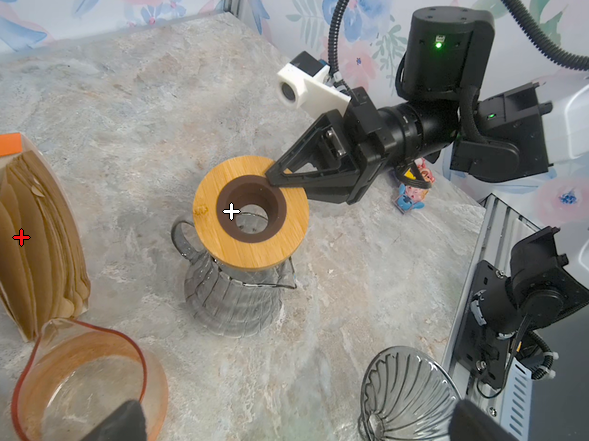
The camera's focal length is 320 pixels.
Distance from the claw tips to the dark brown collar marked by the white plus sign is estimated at 21 cm.
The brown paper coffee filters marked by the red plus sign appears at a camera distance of 25 cm.
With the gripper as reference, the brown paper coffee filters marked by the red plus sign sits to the left.
